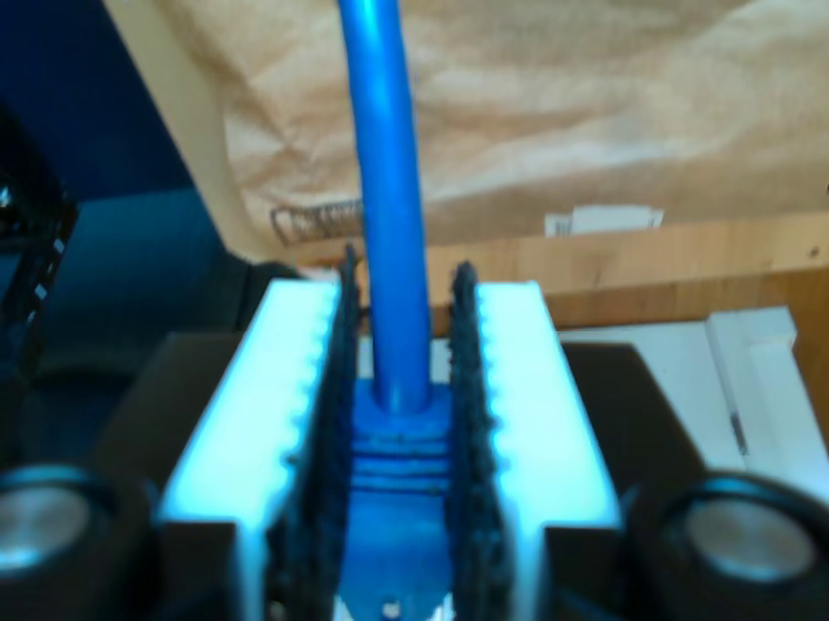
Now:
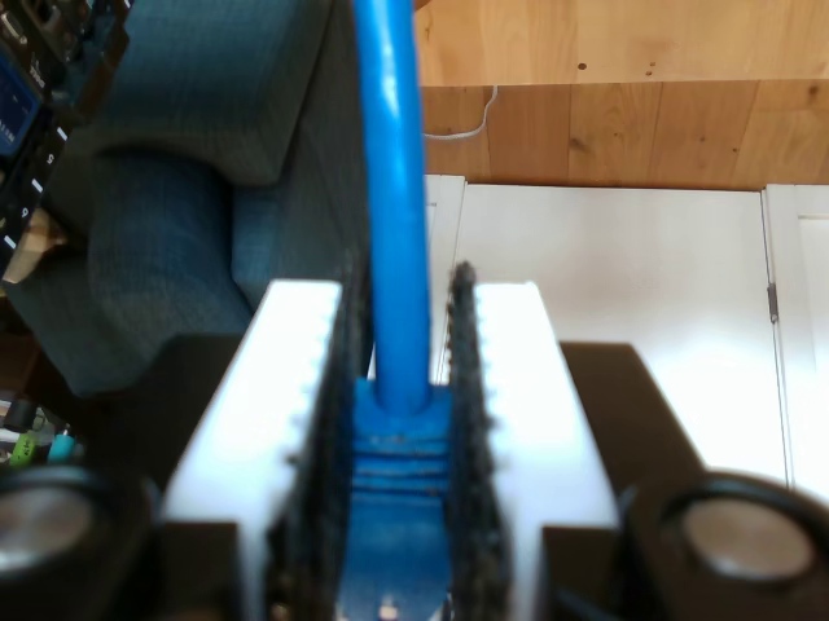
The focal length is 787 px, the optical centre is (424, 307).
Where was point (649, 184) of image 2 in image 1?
[596, 323]
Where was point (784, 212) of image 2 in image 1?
[731, 341]
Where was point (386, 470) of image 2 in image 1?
moved
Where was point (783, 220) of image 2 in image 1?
[731, 348]
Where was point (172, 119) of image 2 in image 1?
[105, 342]
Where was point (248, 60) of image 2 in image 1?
[181, 270]
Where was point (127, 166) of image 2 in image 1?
[58, 395]
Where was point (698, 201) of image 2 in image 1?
[646, 336]
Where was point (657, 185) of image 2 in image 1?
[603, 324]
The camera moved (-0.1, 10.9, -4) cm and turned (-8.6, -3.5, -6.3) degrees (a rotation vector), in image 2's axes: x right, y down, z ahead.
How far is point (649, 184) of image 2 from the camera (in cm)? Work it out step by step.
In image 1: (596, 323)
Lens distortion: small
Without the rotation = (596, 323) rotated by (8.6, 3.5, 6.3) degrees = (652, 226)
Parallax in y = 226 - 184 = 42 px
Pixels from centre = 226 - 307 = -81 px
Depth = (focal length * move down - pixels from centre * move ahead) / parallax = (787 * 10.9 - (-81) * (-4)) / 42 = (8578.3 - 324) / 42 = 8254.3 / 42 = 196.5 cm
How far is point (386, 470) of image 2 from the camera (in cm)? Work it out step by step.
In image 1: it moved, so can't triangulate
Depth ~ 10.6 cm
